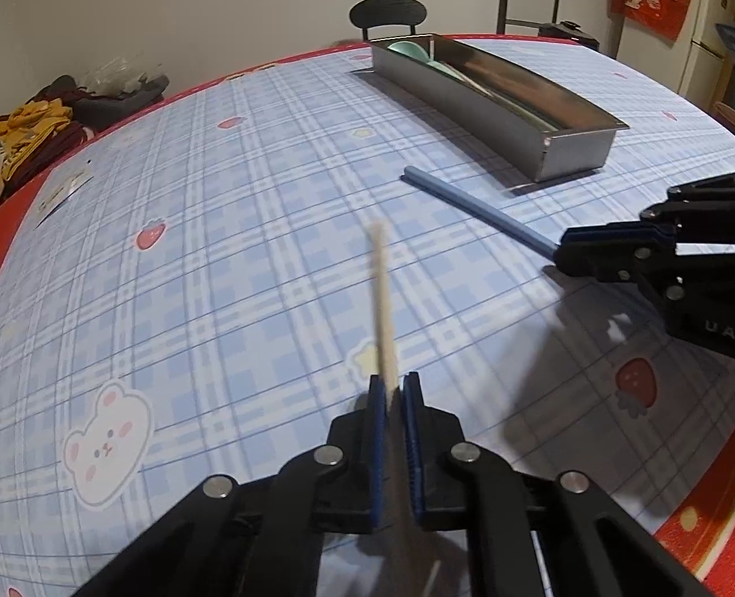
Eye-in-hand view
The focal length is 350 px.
depth reading for the spot at (206, 516) ... 6 cm
depth reading for the spot at (378, 60) ... 33 cm
depth reading for the spot at (663, 186) ... 20 cm
depth reading for the spot at (195, 398) ... 14 cm
depth reading for the spot at (202, 149) ... 27 cm
depth reading for the spot at (213, 77) ... 95 cm
the spot at (213, 77) ↔ the spot at (202, 149) distance ... 99 cm
the spot at (378, 60)–the spot at (195, 398) distance ... 37 cm
